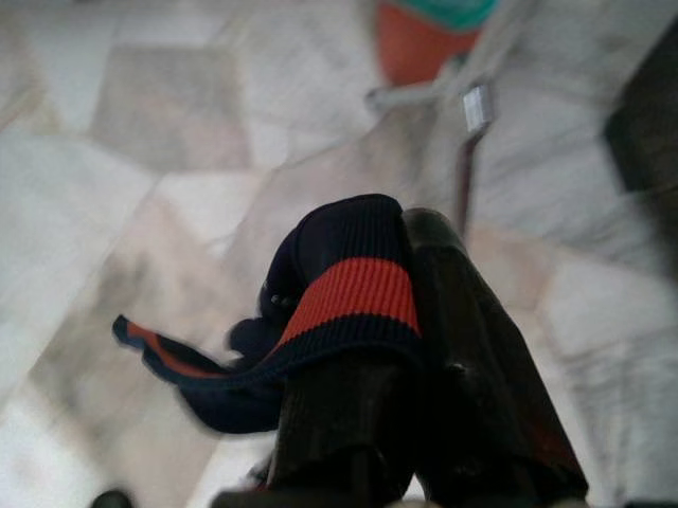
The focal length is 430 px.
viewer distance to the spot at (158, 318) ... 67.2 cm
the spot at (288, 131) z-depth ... 76.5 cm
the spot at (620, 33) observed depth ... 83.2 cm
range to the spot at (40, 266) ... 69.2 cm
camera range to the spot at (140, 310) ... 67.5 cm
